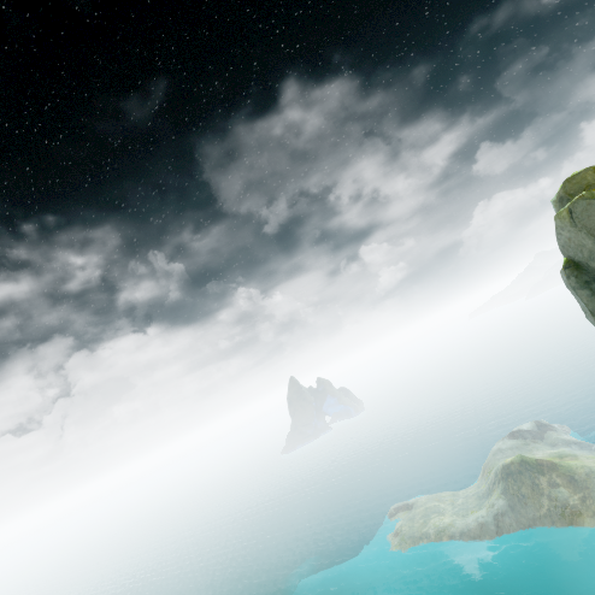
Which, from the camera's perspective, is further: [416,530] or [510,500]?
[416,530]

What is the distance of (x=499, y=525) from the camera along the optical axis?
2002 inches

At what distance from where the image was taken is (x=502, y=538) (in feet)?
163

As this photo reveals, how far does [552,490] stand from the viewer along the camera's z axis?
49779mm

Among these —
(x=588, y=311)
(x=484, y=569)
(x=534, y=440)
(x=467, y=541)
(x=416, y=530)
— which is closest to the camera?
(x=588, y=311)

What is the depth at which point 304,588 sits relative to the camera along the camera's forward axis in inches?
2444

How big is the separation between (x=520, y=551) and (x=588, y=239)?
49654 mm

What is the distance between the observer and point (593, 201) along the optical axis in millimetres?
14953

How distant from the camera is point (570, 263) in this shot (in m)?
16.4

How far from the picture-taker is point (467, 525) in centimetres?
5358

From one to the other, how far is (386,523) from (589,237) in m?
69.9

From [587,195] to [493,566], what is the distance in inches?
2028

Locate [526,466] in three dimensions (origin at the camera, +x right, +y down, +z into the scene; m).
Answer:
(30.48, 23.00, 52.62)

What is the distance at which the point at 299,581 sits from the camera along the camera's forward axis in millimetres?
68529

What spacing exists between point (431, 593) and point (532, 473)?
20.3m

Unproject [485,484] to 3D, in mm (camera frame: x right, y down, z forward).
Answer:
(29731, 30192, 61836)

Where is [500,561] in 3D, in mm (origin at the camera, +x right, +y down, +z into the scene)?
(24985, 33081, 47617)

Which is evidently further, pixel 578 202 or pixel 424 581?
pixel 424 581

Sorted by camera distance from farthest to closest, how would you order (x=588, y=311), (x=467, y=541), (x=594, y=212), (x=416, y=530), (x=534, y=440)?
(x=534, y=440)
(x=416, y=530)
(x=467, y=541)
(x=588, y=311)
(x=594, y=212)

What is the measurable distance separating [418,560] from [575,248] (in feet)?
182

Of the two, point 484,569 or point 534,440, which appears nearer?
point 484,569

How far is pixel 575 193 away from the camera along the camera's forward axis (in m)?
16.2

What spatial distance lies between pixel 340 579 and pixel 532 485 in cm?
3271
